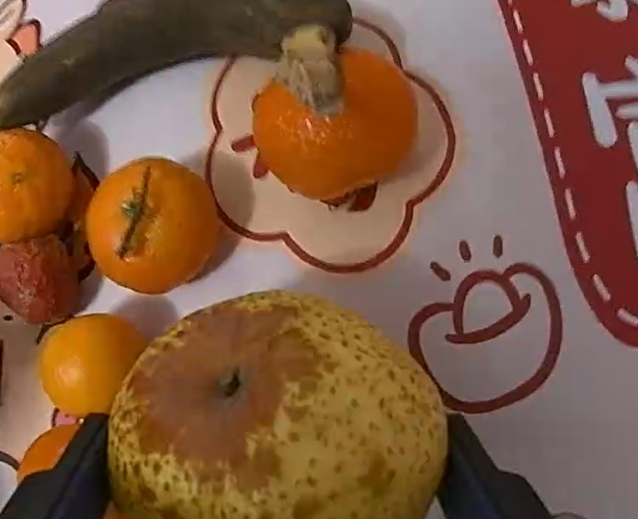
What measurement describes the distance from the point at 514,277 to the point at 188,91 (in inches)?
4.97

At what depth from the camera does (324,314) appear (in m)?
0.103

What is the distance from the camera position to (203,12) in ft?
0.483

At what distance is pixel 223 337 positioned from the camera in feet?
0.327

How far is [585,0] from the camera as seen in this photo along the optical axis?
15.5 centimetres

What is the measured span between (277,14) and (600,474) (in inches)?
6.09

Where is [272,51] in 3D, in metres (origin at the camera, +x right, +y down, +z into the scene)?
(-0.013, -0.060, 0.143)

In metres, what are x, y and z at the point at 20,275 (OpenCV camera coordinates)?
(-0.093, 0.004, 0.145)

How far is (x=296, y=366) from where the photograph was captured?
0.090 meters

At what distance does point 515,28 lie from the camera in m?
0.158

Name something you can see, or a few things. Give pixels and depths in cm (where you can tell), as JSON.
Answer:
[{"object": "smaller orange fruit", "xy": [89, 361], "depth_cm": 13.4}, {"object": "blackened banana", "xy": [169, 44], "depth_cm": 15.4}, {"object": "speckled yellow pear", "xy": [277, 447], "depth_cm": 8.1}, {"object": "tangerine", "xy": [336, 125]}, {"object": "rough red lychee", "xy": [33, 280], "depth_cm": 14.5}]

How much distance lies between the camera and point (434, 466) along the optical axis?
9.3 centimetres

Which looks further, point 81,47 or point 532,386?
point 81,47

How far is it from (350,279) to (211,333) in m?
0.059

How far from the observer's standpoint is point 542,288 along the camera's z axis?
14.0cm

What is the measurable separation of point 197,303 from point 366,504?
95 millimetres

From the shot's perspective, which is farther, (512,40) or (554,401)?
(512,40)

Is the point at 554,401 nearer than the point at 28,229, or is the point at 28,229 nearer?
the point at 554,401
